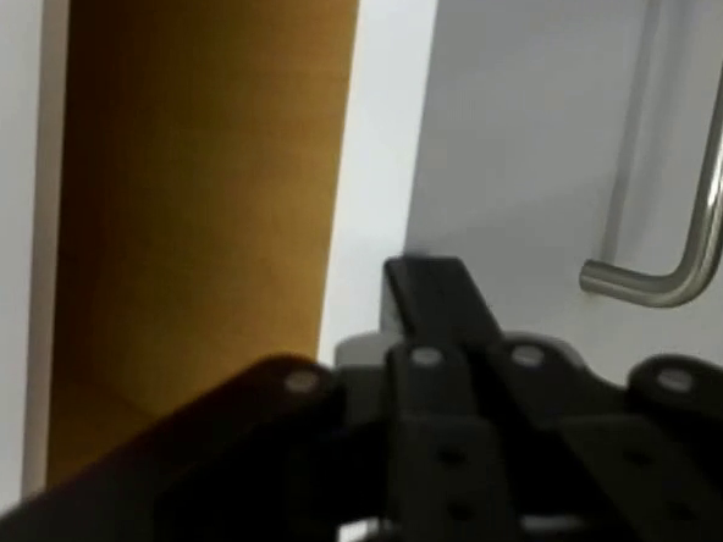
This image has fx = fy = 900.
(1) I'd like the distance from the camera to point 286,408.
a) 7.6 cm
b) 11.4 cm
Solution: b
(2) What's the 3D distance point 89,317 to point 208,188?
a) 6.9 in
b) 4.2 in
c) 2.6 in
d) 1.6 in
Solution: b
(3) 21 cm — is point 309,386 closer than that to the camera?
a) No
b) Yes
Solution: b
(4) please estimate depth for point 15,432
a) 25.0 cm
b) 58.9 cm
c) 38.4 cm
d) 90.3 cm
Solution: a
